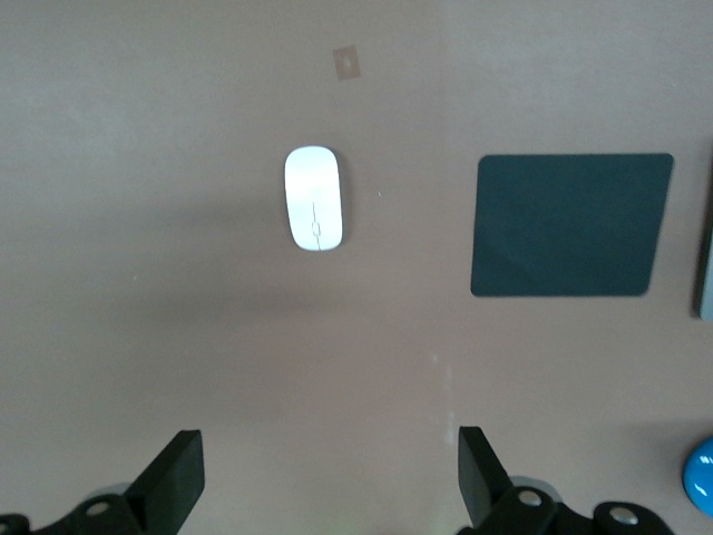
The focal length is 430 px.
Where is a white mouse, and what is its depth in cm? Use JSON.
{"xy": [310, 166], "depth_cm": 46.1}
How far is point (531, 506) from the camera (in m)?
0.100
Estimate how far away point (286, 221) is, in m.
0.492
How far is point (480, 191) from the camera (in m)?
0.473
